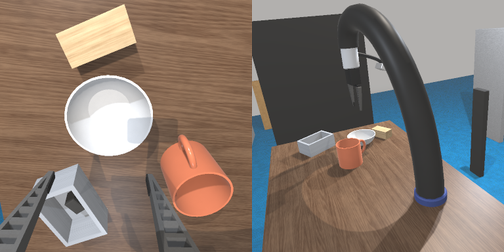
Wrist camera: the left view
the mug lateral side relative to the gripper ... Right.
left/right shift for the bin ... Left 8.6 centimetres.
Up/down to aim the fingers at the block @ (97, 37) (camera frame) ... Up.
sideways offset of the block @ (97, 37) from fingertips ... Left 0.8 centimetres.
fingertip-to-bowl distance ... 15.2 centimetres.
